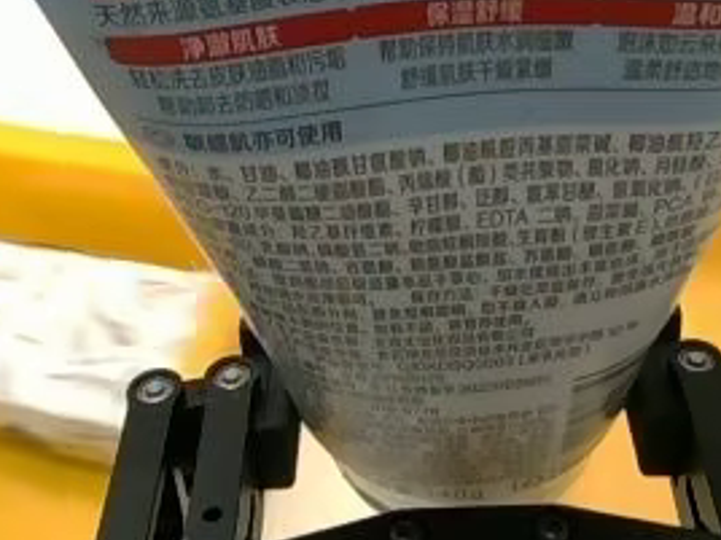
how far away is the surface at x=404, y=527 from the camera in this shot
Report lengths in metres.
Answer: Looks like 0.125m.
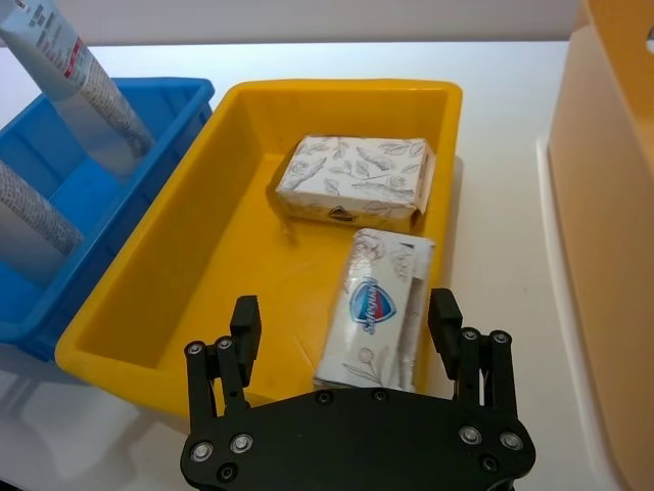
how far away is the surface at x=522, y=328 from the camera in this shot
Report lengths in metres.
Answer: Looks like 0.241m.
